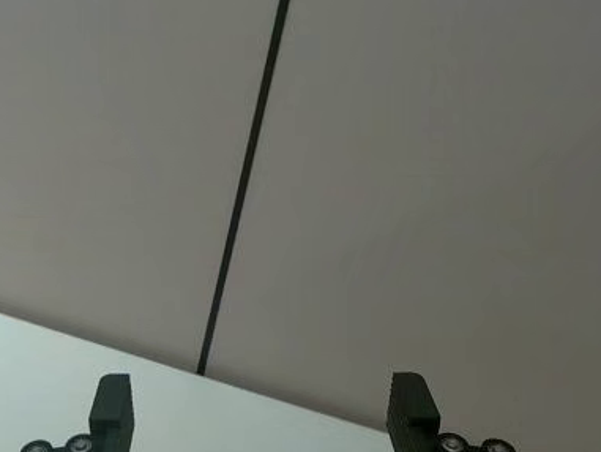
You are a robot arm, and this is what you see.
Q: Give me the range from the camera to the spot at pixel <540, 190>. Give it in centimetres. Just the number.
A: 27.6
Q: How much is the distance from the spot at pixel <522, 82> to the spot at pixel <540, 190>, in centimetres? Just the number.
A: 4.8
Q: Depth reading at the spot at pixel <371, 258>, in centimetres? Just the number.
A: 30.2
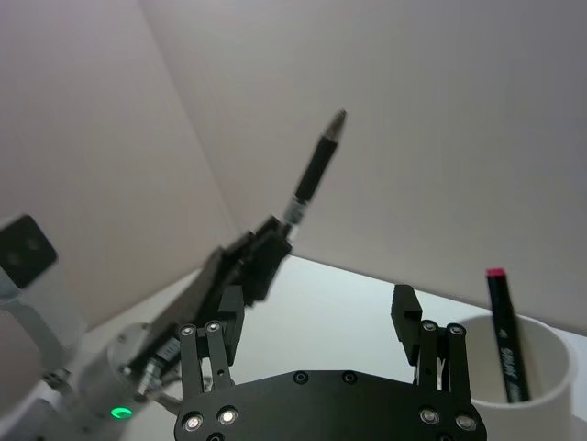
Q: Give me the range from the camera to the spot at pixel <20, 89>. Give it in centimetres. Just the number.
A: 68.7
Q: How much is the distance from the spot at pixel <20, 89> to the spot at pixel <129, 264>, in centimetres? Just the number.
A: 41.4
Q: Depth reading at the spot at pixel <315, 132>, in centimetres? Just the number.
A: 56.1
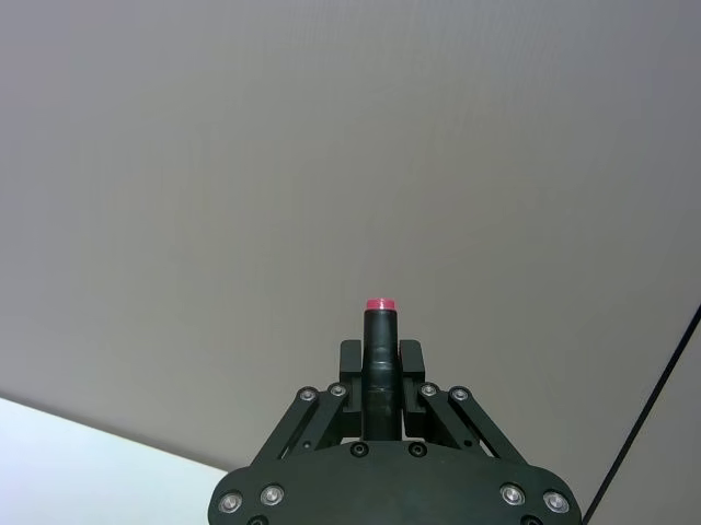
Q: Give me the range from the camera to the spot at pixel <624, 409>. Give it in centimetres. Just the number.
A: 26.3
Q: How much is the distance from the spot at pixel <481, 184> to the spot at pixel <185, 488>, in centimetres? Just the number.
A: 30.1
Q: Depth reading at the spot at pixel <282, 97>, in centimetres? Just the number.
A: 23.9
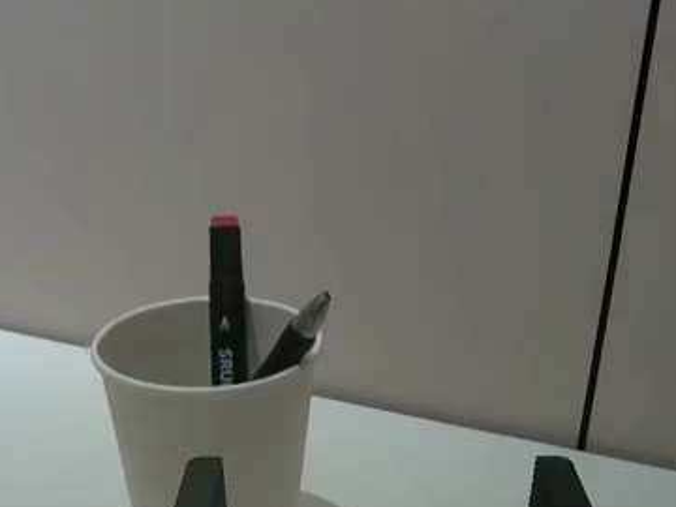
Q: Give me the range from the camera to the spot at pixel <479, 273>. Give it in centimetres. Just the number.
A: 41.4
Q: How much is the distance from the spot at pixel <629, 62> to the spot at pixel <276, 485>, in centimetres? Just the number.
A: 25.3
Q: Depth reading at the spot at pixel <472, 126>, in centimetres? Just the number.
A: 39.3
